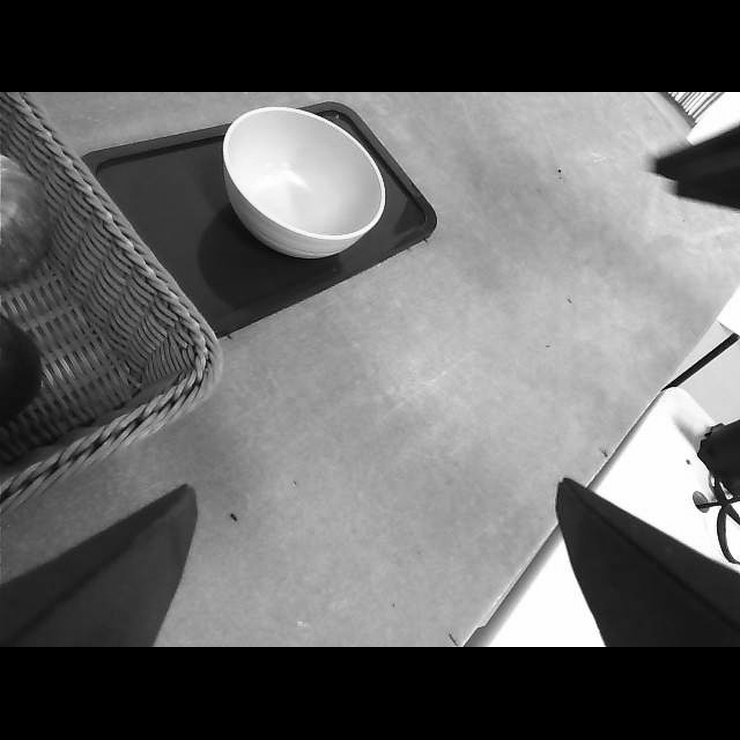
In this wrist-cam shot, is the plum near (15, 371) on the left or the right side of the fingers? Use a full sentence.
In the photo, the plum near (15, 371) is found to the left of the gripper.
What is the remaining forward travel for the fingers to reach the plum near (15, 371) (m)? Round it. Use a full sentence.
In the pointing direction, the distance still to close between the jaws and the plum near (15, 371) is 0.13 metres.
